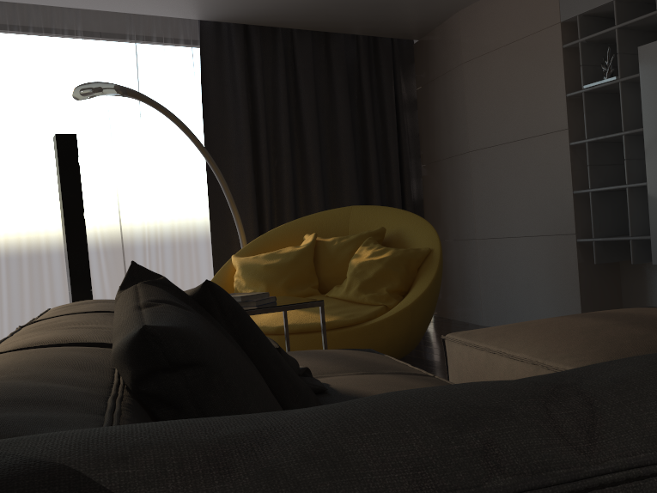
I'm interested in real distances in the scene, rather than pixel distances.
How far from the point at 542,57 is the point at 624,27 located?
2.34 ft

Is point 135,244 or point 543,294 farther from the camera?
point 135,244

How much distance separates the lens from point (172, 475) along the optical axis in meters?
0.44

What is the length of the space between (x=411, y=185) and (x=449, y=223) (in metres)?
0.62

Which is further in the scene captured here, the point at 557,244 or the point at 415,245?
the point at 557,244

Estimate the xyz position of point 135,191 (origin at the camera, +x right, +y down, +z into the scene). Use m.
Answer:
(-1.48, -0.43, 6.05)

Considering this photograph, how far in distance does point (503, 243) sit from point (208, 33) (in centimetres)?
279

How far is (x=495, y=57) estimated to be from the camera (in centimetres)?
553

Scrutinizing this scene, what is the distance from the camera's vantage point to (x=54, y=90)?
5837 millimetres

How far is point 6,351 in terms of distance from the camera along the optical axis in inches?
50.8

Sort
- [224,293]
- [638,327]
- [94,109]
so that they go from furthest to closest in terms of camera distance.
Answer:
[94,109] → [638,327] → [224,293]

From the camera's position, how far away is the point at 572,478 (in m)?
0.44

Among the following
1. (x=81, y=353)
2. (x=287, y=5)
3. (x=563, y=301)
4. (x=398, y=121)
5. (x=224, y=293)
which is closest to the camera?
(x=81, y=353)

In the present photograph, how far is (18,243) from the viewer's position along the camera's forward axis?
561cm

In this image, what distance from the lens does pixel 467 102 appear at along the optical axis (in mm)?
5897

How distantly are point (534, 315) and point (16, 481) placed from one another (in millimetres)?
5191

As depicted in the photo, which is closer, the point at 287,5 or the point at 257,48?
the point at 287,5

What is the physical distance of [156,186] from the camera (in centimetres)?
616

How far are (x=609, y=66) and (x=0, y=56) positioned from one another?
4163 mm

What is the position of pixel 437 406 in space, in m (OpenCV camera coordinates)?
(0.08, 0.11, 0.53)

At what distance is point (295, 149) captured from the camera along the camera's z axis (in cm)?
643

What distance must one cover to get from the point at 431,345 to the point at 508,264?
3.03 ft

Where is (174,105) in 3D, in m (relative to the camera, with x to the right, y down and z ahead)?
(-1.21, -1.12, 6.23)
